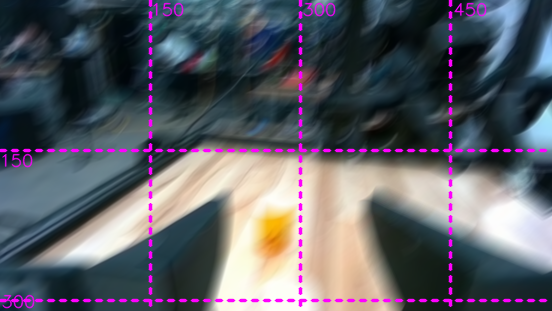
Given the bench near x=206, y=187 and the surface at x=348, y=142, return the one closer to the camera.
The bench near x=206, y=187.

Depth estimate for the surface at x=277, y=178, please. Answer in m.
About 0.614 m.

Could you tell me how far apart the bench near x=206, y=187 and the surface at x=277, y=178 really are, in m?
About 0.145 m.

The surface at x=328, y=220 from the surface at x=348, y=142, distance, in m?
About 0.350 m.

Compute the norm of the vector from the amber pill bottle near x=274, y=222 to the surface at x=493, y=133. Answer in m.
About 0.252 m.

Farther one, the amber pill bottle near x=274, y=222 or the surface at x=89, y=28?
The surface at x=89, y=28.

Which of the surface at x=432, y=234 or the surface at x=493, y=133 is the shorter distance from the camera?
The surface at x=432, y=234.

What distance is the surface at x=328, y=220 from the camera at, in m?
About 0.466 m.

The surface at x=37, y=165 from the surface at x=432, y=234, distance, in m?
About 3.447 m.

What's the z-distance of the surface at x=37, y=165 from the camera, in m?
About 2.688 m.

